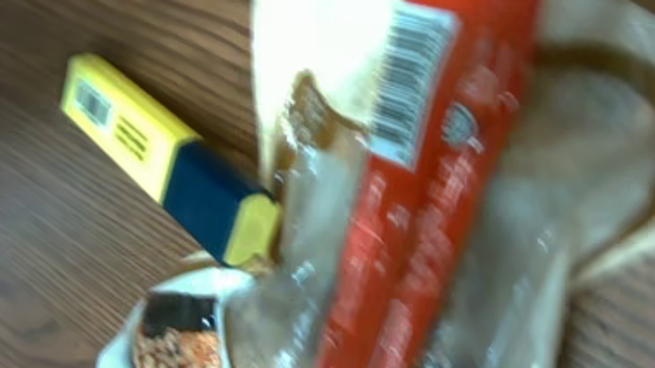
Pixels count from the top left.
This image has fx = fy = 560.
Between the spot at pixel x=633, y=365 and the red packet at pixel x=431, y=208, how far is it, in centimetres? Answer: Estimated: 7.5 centimetres.
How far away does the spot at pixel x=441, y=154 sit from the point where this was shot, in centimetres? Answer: 11.4 centimetres or so.
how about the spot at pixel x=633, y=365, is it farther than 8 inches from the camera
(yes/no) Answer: no
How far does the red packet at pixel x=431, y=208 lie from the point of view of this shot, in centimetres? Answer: Estimated at 11.6 centimetres.
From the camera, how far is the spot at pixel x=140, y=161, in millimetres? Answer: Approximately 172 millimetres.
